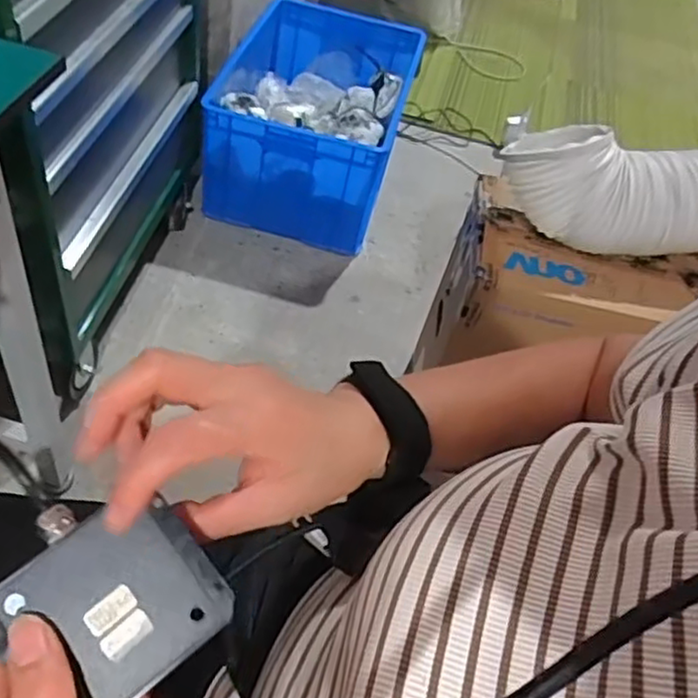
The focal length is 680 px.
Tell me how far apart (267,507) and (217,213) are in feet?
4.725

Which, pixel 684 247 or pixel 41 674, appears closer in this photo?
pixel 41 674

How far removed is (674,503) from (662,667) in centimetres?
5.8

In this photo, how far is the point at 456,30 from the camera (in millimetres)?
2486

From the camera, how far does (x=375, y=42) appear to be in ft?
6.065

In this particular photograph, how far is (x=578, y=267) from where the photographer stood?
1.007 meters

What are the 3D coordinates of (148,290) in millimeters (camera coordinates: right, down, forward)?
(-444, -129, 1471)

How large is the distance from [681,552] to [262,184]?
1396mm

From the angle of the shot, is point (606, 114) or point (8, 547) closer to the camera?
point (8, 547)

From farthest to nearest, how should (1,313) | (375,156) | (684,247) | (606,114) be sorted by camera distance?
1. (606,114)
2. (375,156)
3. (684,247)
4. (1,313)

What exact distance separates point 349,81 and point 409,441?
1.756 meters

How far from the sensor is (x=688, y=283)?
1.045 meters

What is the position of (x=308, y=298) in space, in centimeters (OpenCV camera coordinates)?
(-9.3, -11.4, 152.6)

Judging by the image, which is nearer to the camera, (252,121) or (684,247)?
(684,247)

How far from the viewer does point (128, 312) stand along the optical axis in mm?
1418

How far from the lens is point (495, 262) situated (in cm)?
98.8

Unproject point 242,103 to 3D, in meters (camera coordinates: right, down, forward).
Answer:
(-0.244, -0.560, 1.522)

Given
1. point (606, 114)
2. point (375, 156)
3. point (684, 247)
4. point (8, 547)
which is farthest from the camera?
point (606, 114)

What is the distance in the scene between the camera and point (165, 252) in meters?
1.555

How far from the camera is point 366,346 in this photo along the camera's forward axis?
1505mm

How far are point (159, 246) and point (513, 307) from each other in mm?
891

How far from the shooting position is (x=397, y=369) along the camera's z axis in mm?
1521
